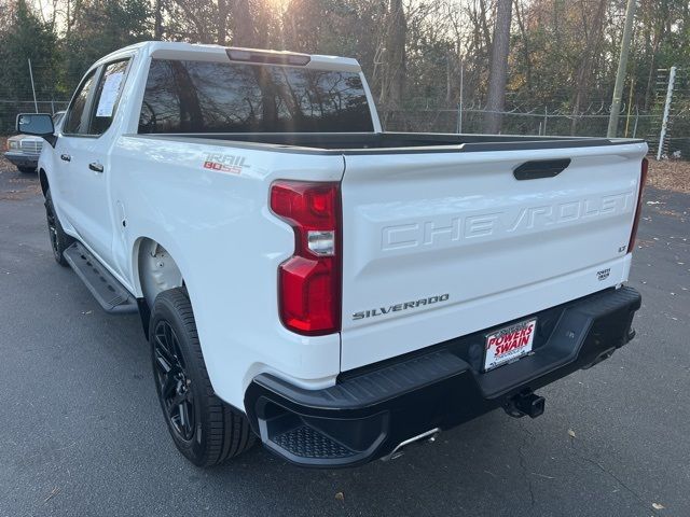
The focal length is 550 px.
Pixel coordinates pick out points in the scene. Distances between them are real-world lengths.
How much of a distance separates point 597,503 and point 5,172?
15.5 metres

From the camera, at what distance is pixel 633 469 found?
2.88 meters

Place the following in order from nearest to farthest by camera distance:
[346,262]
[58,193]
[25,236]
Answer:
1. [346,262]
2. [58,193]
3. [25,236]

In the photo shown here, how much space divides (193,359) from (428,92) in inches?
758

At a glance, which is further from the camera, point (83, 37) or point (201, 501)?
point (83, 37)

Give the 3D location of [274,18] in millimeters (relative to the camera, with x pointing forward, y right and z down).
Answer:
(18047, -2305, -7831)

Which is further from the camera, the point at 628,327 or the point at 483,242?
the point at 628,327

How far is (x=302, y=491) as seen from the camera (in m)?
2.71

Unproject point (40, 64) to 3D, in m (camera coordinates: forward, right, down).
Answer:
(20.08, -11.06, -7.07)

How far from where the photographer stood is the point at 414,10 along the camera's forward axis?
18.7 meters

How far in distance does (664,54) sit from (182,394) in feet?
72.0

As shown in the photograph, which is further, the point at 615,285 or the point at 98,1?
the point at 98,1

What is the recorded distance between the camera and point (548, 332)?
271cm

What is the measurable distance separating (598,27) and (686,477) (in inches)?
828

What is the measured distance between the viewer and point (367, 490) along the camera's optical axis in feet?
8.89

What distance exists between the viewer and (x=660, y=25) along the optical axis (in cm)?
1991

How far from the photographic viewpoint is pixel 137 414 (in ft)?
10.9

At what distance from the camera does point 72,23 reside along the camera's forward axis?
21.8 meters

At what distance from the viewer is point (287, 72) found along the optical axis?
407 centimetres

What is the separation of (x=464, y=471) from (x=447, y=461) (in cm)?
11

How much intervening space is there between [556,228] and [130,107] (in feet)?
8.58

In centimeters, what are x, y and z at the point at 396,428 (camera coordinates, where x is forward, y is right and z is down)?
(199, 18, 61)

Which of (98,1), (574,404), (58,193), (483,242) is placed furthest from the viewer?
(98,1)
